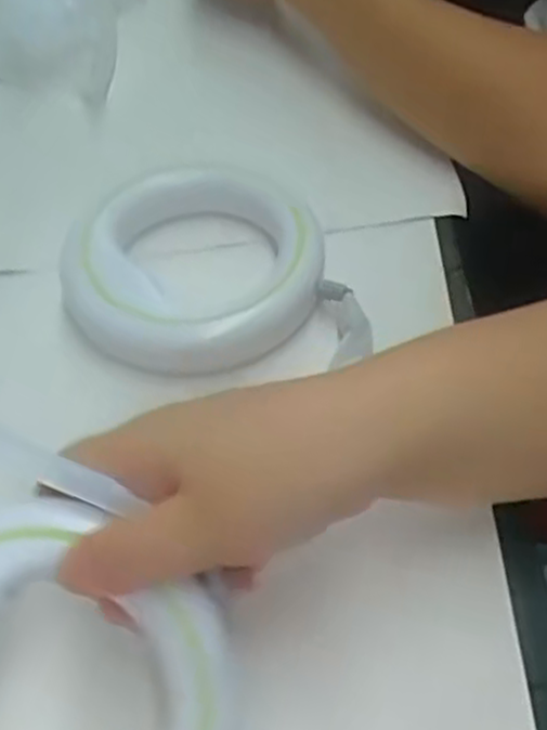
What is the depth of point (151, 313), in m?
0.417
